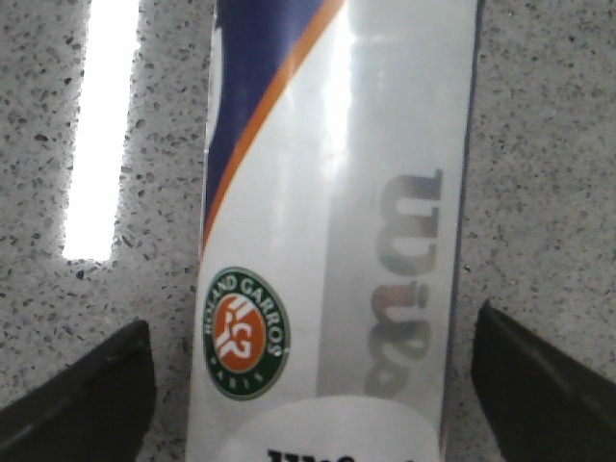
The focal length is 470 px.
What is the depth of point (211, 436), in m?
0.112
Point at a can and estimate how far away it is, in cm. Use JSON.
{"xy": [339, 113], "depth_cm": 9.8}
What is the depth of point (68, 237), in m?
0.156
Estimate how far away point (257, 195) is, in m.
0.103
